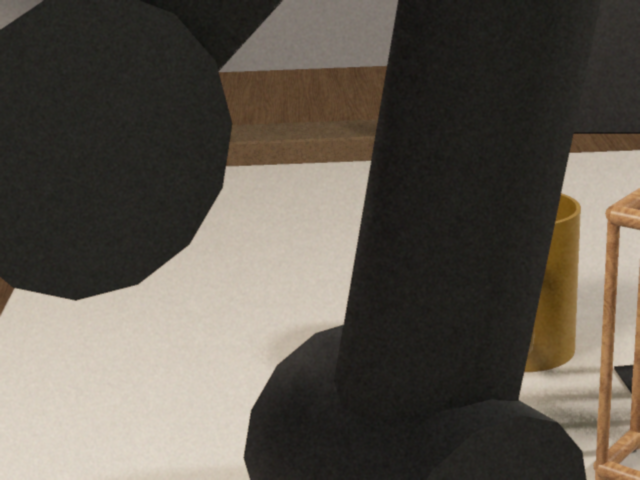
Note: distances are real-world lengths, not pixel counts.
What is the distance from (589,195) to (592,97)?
639mm

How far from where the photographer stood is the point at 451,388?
42.4 cm

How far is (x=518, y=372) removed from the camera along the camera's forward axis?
17.27 inches

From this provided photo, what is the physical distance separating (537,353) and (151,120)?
0.614 metres

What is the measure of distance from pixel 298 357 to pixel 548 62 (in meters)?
0.147

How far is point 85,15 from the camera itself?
0.337 meters

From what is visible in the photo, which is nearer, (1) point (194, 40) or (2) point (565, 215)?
(1) point (194, 40)

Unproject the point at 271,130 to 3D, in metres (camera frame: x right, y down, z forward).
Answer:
(-0.086, -0.195, 2.285)

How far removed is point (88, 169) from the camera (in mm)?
350

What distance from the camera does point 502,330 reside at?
0.424 meters

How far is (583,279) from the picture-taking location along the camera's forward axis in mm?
1084

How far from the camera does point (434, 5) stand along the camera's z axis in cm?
40.4

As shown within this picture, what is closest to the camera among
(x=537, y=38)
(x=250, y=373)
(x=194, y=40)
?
(x=194, y=40)

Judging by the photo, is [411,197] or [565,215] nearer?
[411,197]

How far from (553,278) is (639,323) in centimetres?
12.4

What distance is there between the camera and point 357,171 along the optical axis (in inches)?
54.25

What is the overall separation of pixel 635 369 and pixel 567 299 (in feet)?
0.419

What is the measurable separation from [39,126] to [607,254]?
463 millimetres

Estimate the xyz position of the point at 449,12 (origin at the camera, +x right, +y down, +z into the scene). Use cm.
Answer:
(4.0, -7.1, 40.0)

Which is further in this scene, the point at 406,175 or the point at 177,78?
the point at 406,175

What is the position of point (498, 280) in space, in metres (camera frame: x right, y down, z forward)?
(0.058, 0.013, 0.418)

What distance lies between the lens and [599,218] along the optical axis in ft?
3.999

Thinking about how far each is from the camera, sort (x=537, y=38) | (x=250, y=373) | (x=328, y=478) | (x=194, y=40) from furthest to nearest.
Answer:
1. (x=250, y=373)
2. (x=328, y=478)
3. (x=537, y=38)
4. (x=194, y=40)
